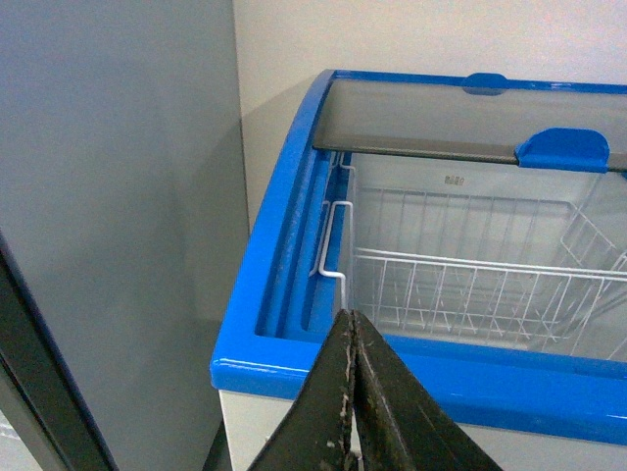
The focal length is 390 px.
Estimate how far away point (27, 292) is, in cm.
33.2
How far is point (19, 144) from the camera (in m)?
0.310
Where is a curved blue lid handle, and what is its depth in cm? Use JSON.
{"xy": [558, 147], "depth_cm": 37.1}
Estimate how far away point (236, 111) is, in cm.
75.9
